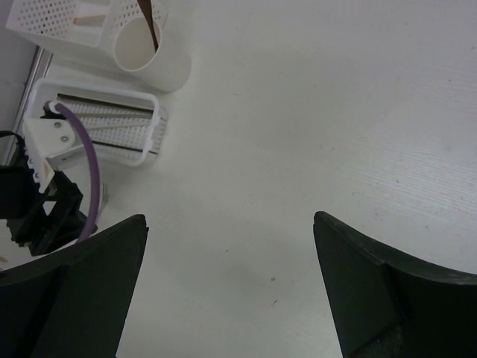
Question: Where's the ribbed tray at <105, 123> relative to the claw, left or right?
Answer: Left.

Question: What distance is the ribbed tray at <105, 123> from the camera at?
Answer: 485 millimetres.

